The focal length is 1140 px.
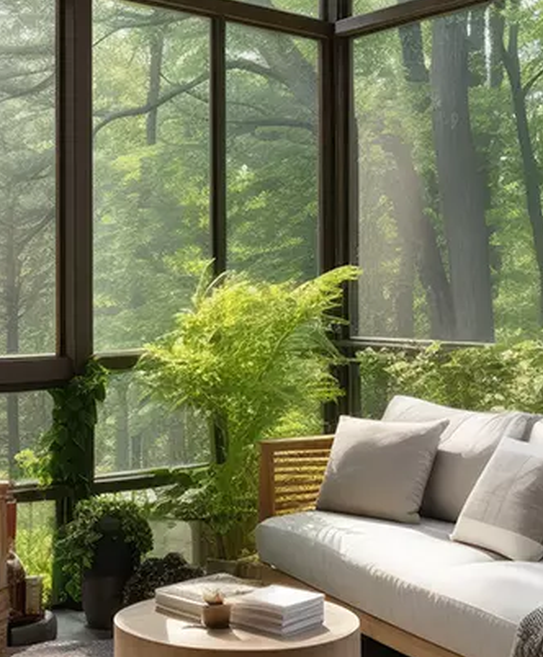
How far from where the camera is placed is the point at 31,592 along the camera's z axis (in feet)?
15.5

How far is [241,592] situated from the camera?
12.3ft

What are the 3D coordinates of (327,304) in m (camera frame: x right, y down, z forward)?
(0.28, -0.12, 5.74)

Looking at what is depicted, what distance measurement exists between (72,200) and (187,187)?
68 cm

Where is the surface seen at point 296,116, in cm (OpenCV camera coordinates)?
(14, -117, 625)

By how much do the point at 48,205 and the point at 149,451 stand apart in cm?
132

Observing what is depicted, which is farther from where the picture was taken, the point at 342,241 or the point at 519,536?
the point at 342,241

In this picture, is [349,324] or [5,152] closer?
[5,152]

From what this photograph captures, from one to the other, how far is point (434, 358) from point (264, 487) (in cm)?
121

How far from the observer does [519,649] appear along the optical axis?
11.0ft

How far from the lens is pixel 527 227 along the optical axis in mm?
5325

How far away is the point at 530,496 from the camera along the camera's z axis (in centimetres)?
411

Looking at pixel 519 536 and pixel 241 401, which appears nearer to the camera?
pixel 519 536

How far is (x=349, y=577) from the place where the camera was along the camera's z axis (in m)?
4.32

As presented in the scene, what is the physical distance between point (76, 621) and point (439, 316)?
2.31 m

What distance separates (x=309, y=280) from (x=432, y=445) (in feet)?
5.67

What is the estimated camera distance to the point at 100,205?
5.45 m

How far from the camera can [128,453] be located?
5567 millimetres

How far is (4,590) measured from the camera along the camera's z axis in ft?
14.2

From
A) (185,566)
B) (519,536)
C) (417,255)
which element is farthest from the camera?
(417,255)

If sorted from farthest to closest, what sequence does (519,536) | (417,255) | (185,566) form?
(417,255)
(185,566)
(519,536)

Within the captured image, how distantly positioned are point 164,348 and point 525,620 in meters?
2.49

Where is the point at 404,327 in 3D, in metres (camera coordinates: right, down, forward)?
(0.70, -0.01, 5.99)
